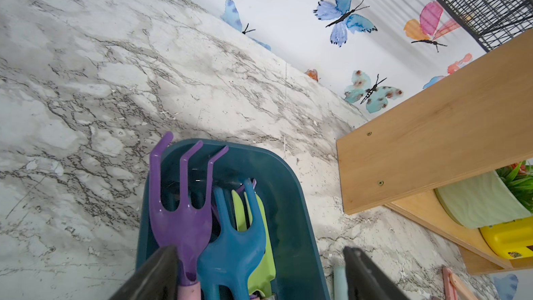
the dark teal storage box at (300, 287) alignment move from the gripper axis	4 centimeters right / 15 centimeters down.
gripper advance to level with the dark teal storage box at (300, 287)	8 centimeters.
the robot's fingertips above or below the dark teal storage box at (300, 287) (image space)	Above.
